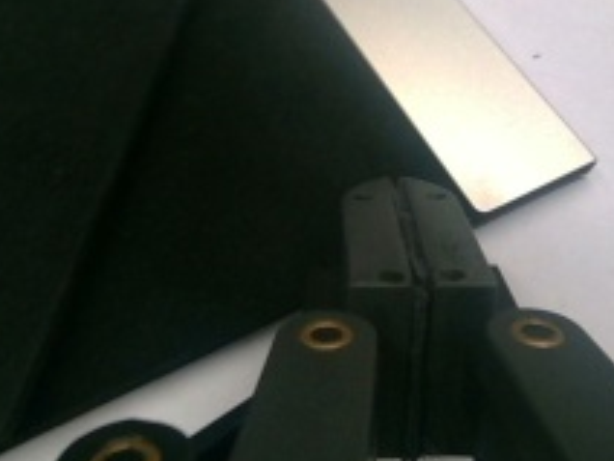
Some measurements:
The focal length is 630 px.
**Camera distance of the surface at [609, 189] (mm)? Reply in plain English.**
The depth at the surface at [609, 189] is 122 mm.

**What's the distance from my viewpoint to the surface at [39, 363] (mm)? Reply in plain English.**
From where the picture was taken, the surface at [39, 363] is about 87 mm away.

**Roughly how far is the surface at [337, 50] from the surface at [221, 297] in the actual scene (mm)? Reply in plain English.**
The distance from the surface at [337, 50] to the surface at [221, 297] is 58 mm.

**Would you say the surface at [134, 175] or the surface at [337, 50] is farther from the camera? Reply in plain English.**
Of the two, the surface at [134, 175] and the surface at [337, 50], the farther is the surface at [337, 50].

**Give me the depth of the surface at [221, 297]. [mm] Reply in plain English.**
The z-distance from the camera to the surface at [221, 297] is 93 mm.

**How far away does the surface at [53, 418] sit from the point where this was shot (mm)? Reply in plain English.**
The surface at [53, 418] has a depth from the camera of 85 mm.

